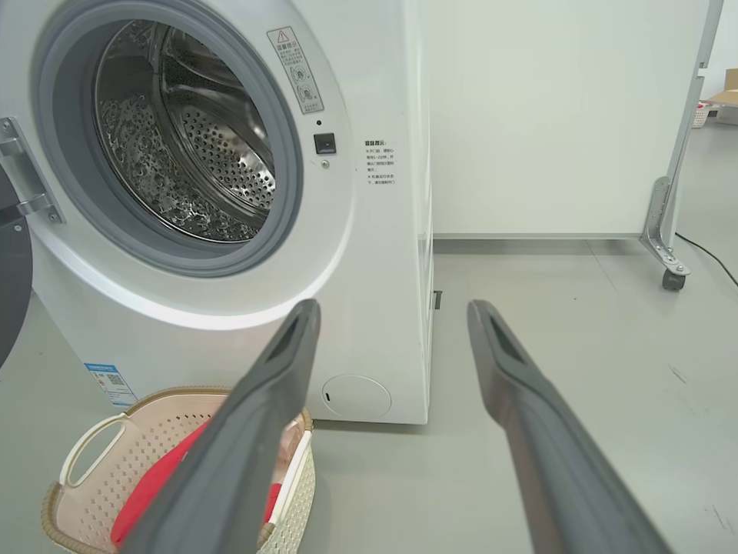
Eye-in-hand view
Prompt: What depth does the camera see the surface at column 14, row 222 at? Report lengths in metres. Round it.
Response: 0.45 m

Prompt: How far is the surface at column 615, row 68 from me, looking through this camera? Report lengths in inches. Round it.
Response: 31 in

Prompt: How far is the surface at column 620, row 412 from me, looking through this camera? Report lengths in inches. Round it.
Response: 22 in

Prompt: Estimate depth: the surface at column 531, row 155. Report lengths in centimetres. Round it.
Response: 90 cm

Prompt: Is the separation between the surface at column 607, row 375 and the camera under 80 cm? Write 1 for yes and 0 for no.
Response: 1

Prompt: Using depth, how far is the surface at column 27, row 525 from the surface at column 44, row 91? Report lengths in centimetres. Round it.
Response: 58 cm

